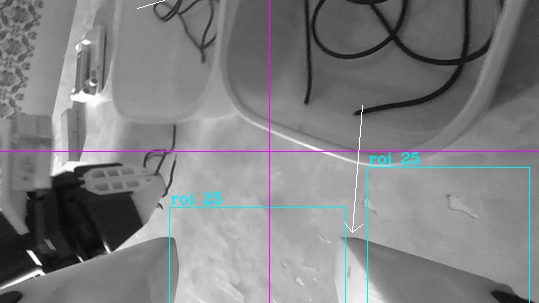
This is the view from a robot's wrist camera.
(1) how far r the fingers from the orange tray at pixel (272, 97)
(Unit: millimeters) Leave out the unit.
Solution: 170
